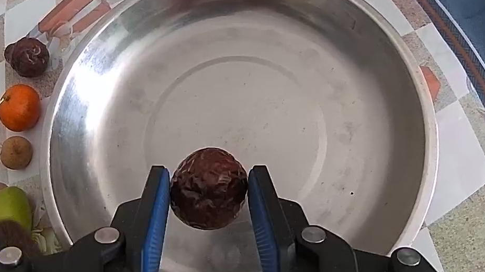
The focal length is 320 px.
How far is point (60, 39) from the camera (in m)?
0.255
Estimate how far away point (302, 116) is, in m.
0.192
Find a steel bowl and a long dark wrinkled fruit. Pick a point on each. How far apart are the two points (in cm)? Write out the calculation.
Steel bowl: at (272, 65), depth ≈ 21.0 cm
Long dark wrinkled fruit: at (207, 192), depth ≈ 11.4 cm
Gap across the image ≈ 7.0 cm
Depth gap = 21.0 − 11.4 = 9.6 cm
Distance = √(gap across the image² + depth gap²) = √(7.0² + 9.6²) = 11.9 cm
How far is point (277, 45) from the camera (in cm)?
21.4
